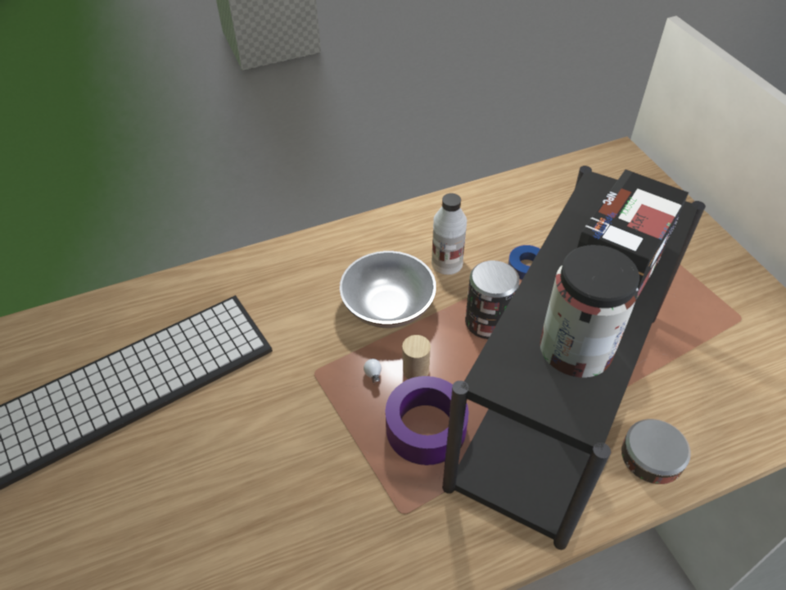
1. Of the jar at (589, 310) and the can at (489, 296), which one is farther from the camera? Reply in plain English.
The can is farther.
2. Tell me the distance from the viewpoint to pixel (486, 283). Reply in plain English.
The camera is 103.1cm from pixel (486, 283).
3. Pixel (490, 244) is how far from the camera? Reply in plain English.
Roughly 124.0cm from the viewpoint.
4. Estimate the camera's range to pixel (492, 472). Reply in plain English.
Depth: 93.6cm.
5. Where along the depth axis is the cylinder at (416, 356), counting from the camera? Reply in plain English.
Approximately 100.7cm.
6. At what distance from the camera does the bottle at (449, 236) appear? Reply in plain English.
I'd say 112.5cm.
